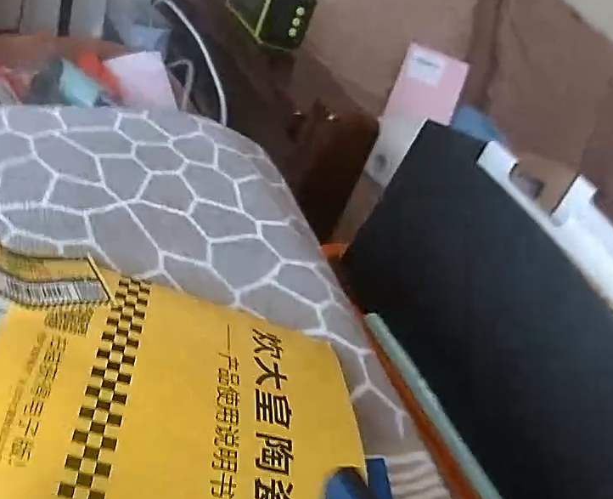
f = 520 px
Between the surface at (225, 257) and the surface at (77, 297), how far is it? Measure in cm.
8.1

depth from camera for the surface at (264, 348)
Measure in cm.
19.1

Between the surface at (225, 257) and the surface at (340, 258), what's closest to the camera?
surface at (225, 257)

Along the camera's viewing axis, how much farther is the surface at (307, 264) than the surface at (77, 297)? Measure in cm.
8.9

